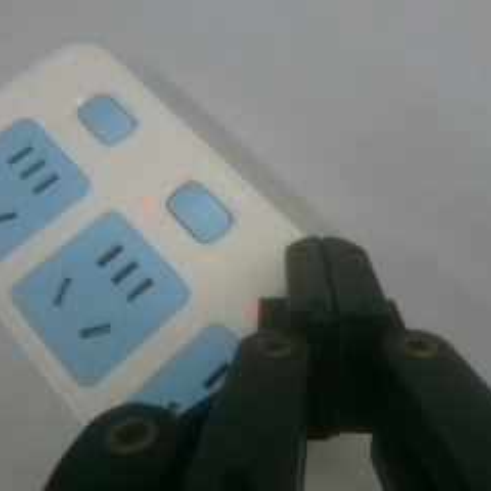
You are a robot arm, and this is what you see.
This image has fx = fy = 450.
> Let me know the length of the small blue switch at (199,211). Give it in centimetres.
1.8
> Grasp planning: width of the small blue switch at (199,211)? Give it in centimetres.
1.2
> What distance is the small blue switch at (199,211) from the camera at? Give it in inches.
4.7
